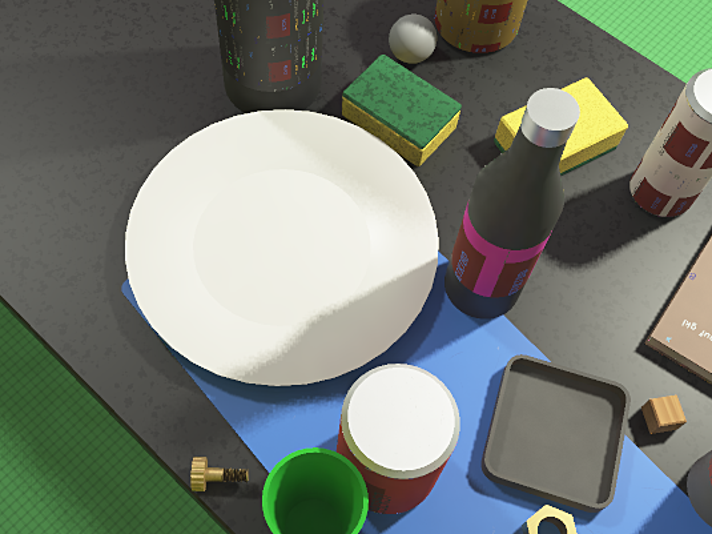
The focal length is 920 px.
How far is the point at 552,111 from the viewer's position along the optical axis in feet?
1.745

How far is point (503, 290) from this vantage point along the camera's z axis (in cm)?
68.0

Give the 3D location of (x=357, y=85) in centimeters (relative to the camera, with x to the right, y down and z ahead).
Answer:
(0.1, -15.5, 78.3)

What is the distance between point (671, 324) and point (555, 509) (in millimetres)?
177

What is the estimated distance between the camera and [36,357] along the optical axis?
1331 mm

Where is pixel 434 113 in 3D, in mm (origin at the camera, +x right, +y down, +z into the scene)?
(65, -128, 774)

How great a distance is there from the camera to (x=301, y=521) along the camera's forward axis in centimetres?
64.2

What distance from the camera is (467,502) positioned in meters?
0.659

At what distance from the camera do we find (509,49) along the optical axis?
85.1 cm

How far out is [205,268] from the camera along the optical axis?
727 mm

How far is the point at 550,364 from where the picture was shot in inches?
27.35

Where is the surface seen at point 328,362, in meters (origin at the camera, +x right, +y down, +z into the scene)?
(-0.021, 0.072, 0.686)

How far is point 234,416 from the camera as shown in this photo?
67.7cm

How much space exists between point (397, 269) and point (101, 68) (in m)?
0.333

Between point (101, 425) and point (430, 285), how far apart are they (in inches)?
29.25
